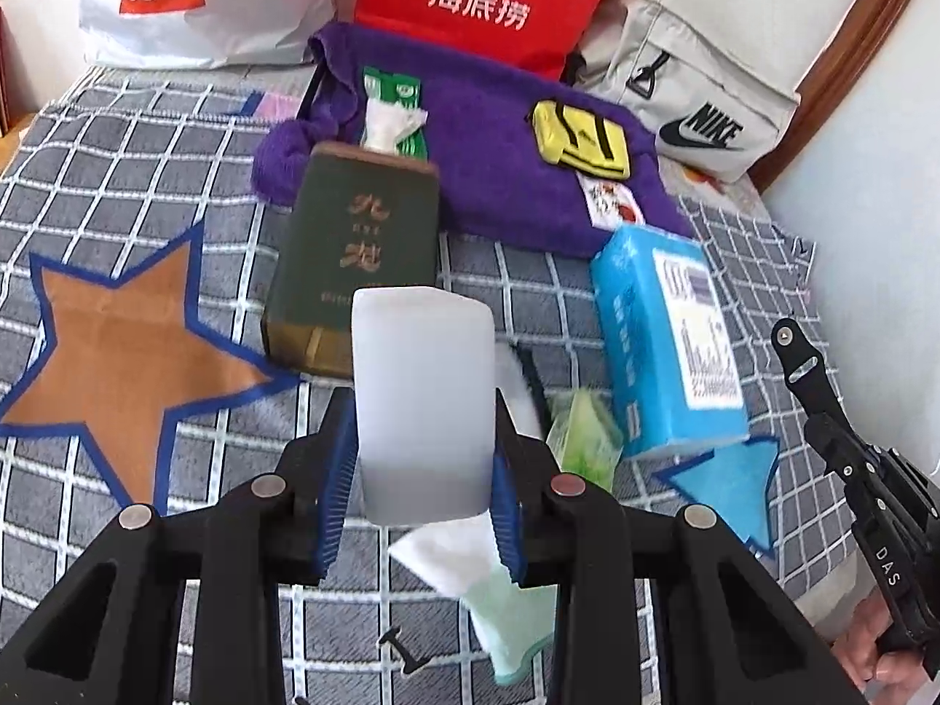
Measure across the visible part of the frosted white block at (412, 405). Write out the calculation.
True size ≈ 3.0 cm
Edges: (356, 407), (494, 404)
Size in pixels = sqrt((494 - 356)^2 + (407 - 404)^2) = 138 px
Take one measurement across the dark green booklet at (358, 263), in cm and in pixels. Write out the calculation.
True size ≈ 13.0 cm
Edges: (327, 374), (389, 154)
Size in pixels = sqrt((389 - 327)^2 + (374 - 154)^2) = 229 px
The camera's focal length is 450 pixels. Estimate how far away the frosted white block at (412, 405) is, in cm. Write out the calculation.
Depth = focal length * true size / size in pixels = 450 * 3.0 / 138 = 9.8 cm
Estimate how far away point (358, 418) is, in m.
0.094
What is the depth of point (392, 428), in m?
0.093
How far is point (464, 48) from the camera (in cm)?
40.4
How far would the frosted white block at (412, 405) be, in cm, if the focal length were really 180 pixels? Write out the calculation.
Depth = focal length * true size / size in pixels = 180 * 3.0 / 138 = 3.9 cm
